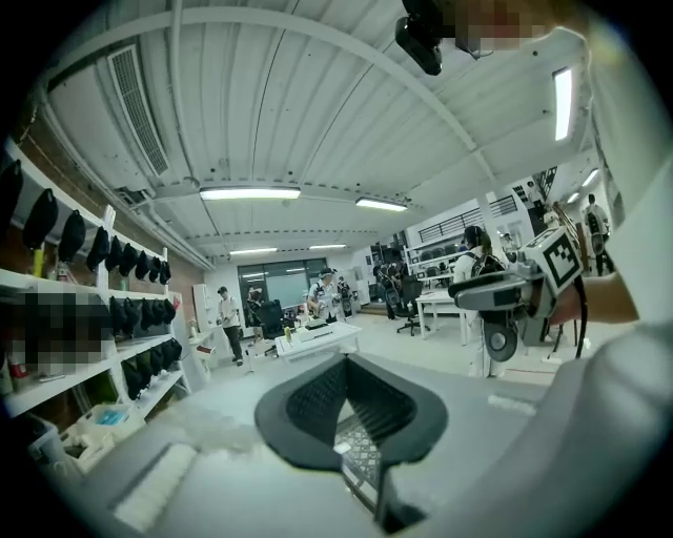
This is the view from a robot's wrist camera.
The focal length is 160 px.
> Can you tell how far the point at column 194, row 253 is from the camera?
8.8 feet
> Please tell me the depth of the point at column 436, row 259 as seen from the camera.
10.3 feet
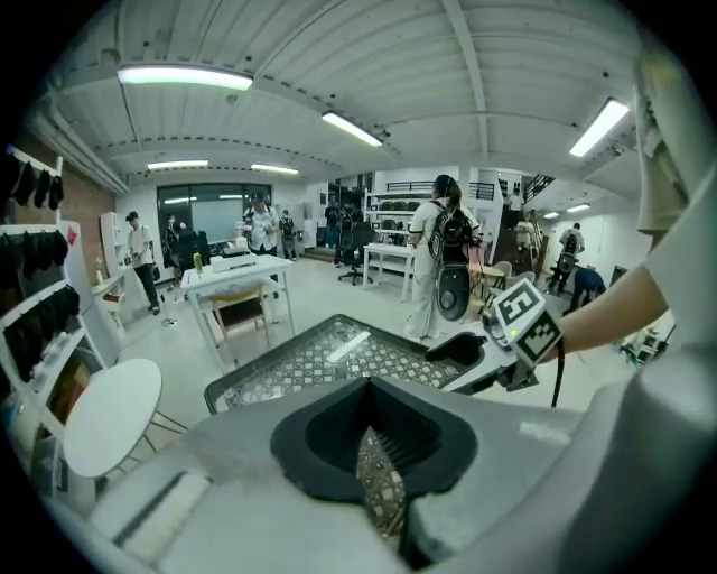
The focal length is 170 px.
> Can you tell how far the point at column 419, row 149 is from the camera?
8.8 feet
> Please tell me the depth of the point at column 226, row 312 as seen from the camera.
3.6 feet
